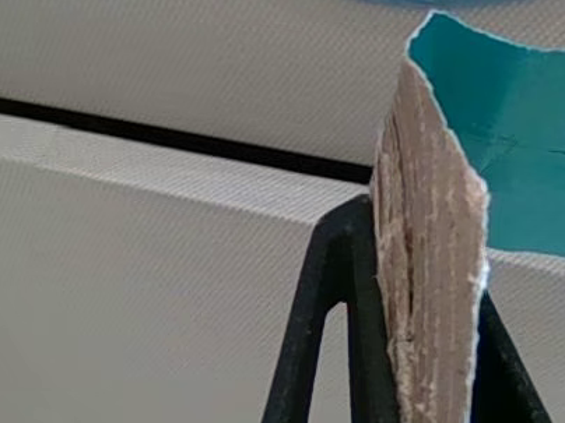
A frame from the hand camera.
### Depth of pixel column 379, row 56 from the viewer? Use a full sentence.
The distance between the lens and pixel column 379, row 56 is 200 mm.

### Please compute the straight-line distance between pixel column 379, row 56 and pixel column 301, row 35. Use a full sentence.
Pixel column 379, row 56 and pixel column 301, row 35 are 17 mm apart.

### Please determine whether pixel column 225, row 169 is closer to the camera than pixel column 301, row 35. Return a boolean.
False

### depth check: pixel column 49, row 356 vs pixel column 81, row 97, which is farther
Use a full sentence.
Looking at pixel column 49, row 356 and pixel column 81, row 97, the one further back is pixel column 49, row 356.

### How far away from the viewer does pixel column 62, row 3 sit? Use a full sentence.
The distance between the lens and pixel column 62, row 3 is 212 mm.

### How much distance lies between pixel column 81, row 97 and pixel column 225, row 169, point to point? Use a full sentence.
The vector from pixel column 81, row 97 to pixel column 225, row 169 has a length of 40 mm.

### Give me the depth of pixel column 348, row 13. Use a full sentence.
The distance between the camera and pixel column 348, row 13 comes out to 194 mm.

